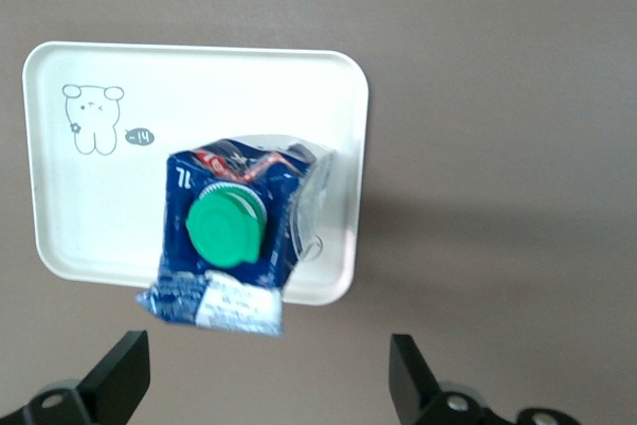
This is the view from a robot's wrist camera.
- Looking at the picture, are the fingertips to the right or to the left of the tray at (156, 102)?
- right
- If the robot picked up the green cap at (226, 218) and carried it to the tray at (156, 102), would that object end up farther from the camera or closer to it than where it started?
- farther
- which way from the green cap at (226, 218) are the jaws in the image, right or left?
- right
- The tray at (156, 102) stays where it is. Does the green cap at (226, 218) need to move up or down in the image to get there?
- up
